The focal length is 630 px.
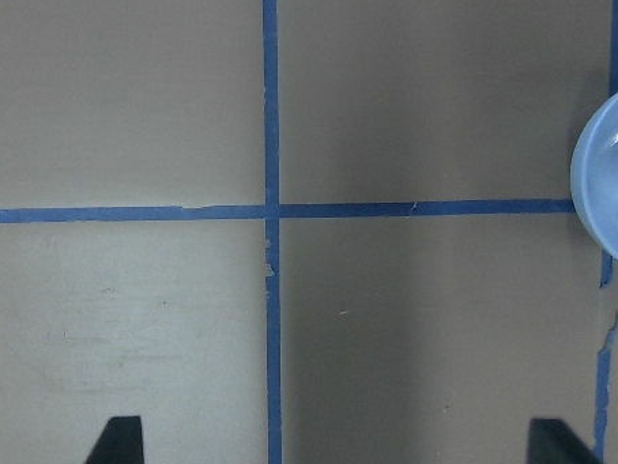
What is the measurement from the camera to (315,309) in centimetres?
46.2

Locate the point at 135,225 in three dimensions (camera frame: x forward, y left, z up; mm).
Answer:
(446, 125, 5)

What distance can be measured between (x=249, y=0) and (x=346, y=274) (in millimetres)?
204

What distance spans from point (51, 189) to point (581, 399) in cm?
41.7

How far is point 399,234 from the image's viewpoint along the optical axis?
45.9 centimetres

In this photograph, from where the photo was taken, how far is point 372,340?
467 millimetres

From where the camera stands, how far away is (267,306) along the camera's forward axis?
1.507 feet

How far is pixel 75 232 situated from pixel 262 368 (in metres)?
0.168

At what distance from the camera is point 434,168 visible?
0.455 m

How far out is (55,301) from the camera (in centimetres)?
44.9

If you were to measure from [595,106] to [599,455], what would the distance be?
257mm

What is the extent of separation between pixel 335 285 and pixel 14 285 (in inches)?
9.21

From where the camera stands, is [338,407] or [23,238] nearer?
[23,238]

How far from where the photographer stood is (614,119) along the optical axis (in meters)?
0.440

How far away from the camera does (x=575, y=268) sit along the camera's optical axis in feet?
1.544

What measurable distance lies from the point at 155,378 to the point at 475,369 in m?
0.235

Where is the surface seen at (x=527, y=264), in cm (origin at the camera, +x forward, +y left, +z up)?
(46.8, -15.7, -2.3)

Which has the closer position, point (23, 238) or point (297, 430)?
point (23, 238)

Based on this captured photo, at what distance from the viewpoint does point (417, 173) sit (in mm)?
455

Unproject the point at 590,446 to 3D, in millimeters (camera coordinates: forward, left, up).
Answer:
(487, -208, -160)
